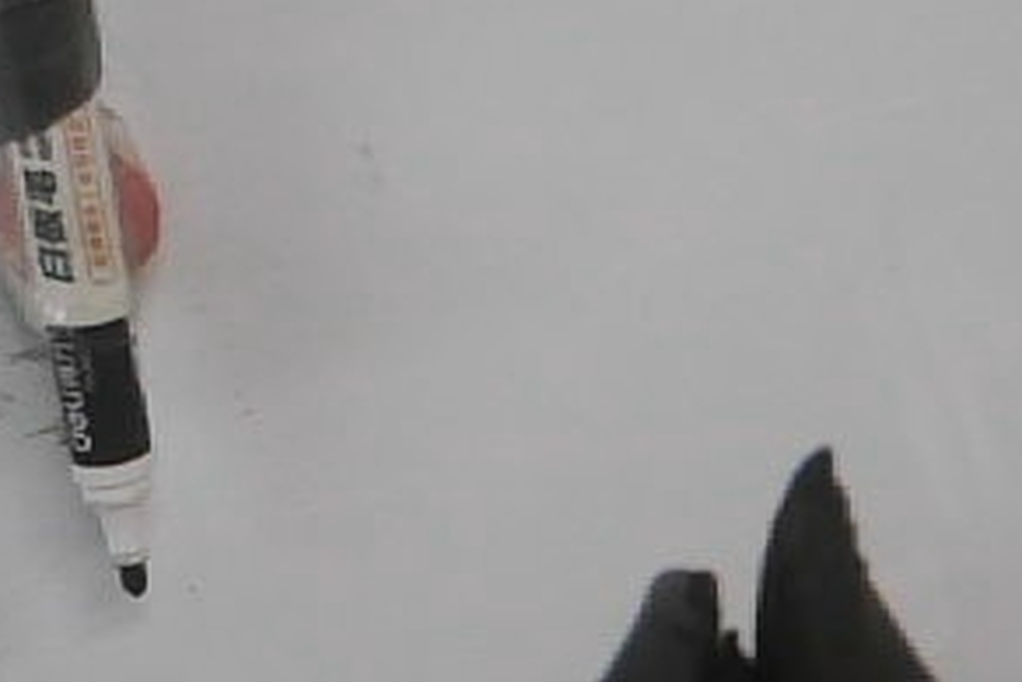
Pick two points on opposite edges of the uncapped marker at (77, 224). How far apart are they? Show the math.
Actual size ≈ 2.1 cm
Edges: (3, 235), (121, 219)
Size in pixels = √((121 − 3)² + (235 − 219)²) = 119 px
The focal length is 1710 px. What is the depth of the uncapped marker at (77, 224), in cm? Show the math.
Distance = focal length × actual size ÷ size in pixels = 1710 × 2.1 ÷ 119 = 30.2 cm
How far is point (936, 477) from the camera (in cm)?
39.7
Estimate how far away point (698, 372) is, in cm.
37.4
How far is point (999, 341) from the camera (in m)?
0.392
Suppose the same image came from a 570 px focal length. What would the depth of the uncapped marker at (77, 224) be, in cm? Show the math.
Distance = focal length × actual size ÷ size in pixels = 570 × 2.1 ÷ 119 = 10.1 cm
